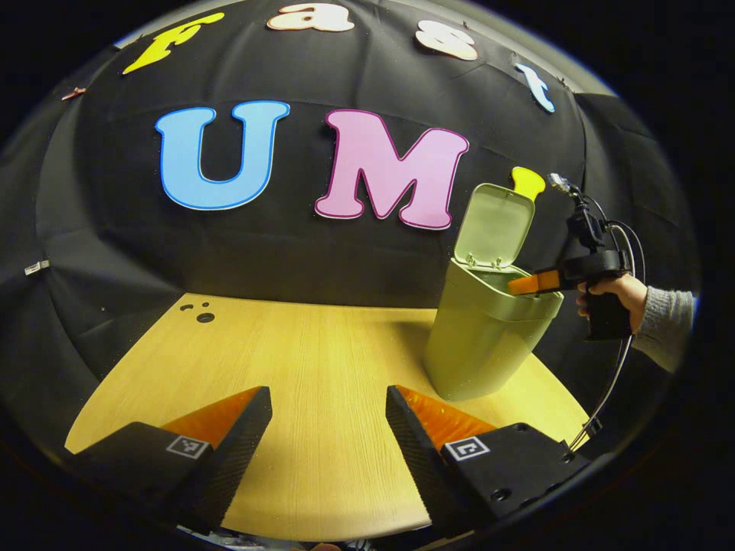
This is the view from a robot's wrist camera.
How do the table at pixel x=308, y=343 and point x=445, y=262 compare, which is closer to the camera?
table at pixel x=308, y=343
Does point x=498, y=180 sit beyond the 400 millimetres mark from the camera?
yes
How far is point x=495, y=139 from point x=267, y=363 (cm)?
84.3
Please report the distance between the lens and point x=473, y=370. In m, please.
0.397
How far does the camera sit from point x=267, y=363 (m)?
0.468
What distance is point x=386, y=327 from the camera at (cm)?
68.8
